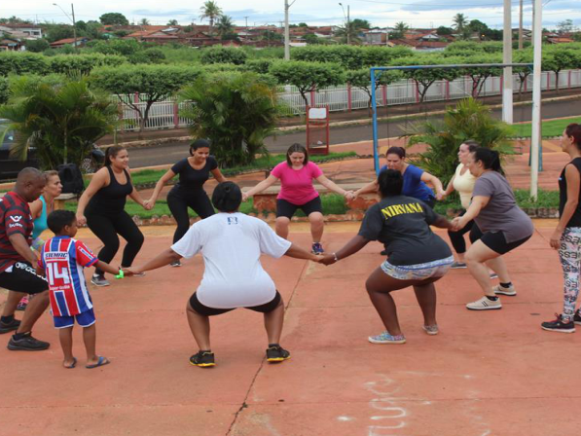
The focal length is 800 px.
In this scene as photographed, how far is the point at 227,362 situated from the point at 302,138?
23.2 metres

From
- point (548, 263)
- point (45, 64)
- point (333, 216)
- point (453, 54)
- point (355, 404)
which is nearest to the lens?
point (355, 404)

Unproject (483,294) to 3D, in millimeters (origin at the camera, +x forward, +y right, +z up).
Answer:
(7876, 1880, -746)

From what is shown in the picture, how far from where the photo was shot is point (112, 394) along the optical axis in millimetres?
5573

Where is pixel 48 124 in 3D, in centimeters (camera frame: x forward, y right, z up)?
(1420, -432, 168)

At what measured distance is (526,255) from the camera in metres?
9.31

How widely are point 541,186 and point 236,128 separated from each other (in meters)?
7.09

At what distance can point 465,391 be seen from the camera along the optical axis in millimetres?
5429

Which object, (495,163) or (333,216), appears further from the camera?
(333,216)

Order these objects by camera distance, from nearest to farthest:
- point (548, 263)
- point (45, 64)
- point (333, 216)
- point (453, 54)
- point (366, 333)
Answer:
point (366, 333) → point (548, 263) → point (333, 216) → point (45, 64) → point (453, 54)

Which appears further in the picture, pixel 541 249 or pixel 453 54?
pixel 453 54

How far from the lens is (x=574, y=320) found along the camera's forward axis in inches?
266

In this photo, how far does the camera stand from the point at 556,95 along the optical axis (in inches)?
1747

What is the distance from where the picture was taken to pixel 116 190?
843cm

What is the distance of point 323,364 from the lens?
6.06 m

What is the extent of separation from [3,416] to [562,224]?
4.35 meters

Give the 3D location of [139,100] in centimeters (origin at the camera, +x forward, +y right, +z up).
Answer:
(3233, -611, 475)

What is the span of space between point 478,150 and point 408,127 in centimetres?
583

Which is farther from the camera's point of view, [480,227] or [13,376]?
[480,227]

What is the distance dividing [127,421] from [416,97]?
30.8 meters

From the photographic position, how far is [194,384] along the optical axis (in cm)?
572

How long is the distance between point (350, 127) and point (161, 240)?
22925mm

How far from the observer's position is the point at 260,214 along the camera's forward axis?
474 inches
